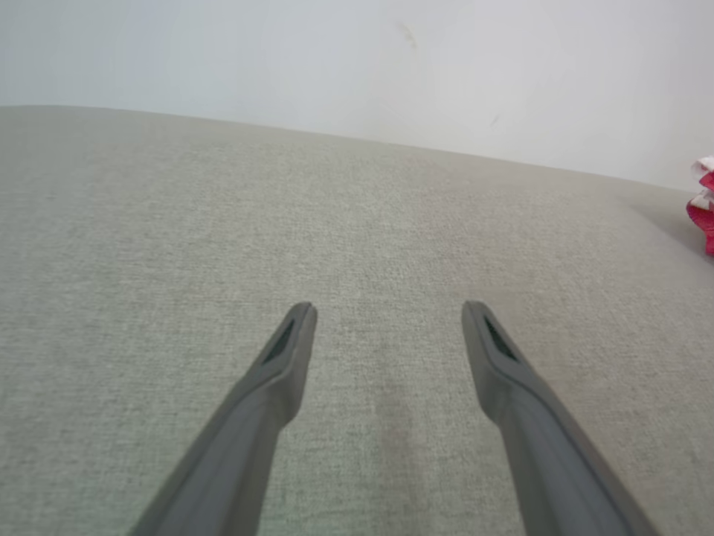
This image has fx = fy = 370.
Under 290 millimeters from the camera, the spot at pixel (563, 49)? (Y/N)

N.

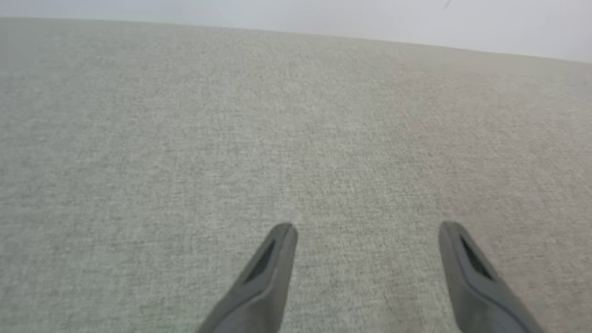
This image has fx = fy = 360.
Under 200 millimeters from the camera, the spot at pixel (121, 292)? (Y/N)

Y.

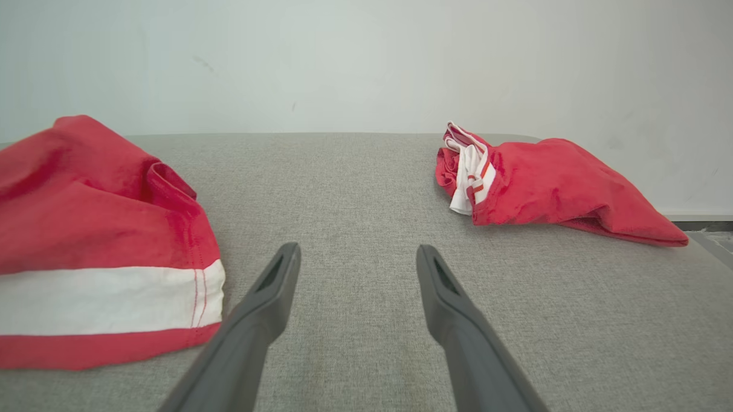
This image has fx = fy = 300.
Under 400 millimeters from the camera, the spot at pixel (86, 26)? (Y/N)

N.

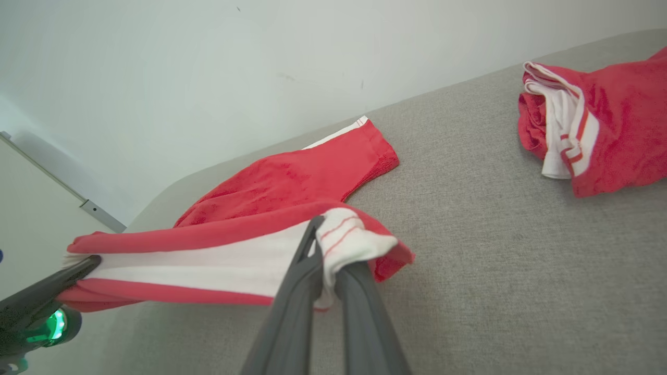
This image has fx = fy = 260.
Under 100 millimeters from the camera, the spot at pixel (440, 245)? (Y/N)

N.

